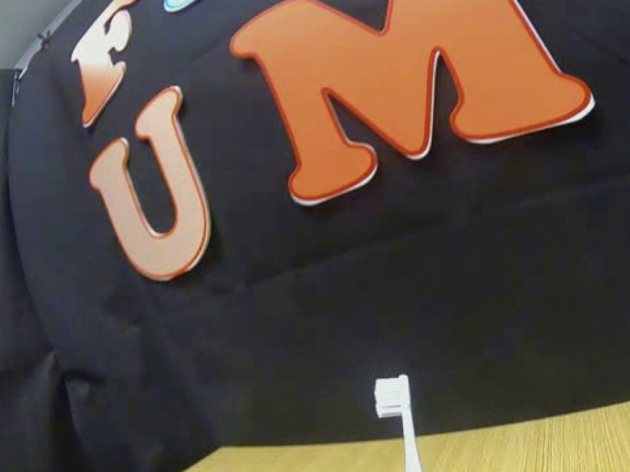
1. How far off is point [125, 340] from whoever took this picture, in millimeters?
707
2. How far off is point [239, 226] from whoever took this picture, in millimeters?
605
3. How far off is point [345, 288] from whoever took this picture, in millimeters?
540
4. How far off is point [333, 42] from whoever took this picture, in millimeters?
496
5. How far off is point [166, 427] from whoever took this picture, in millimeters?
676
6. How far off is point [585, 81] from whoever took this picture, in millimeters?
373
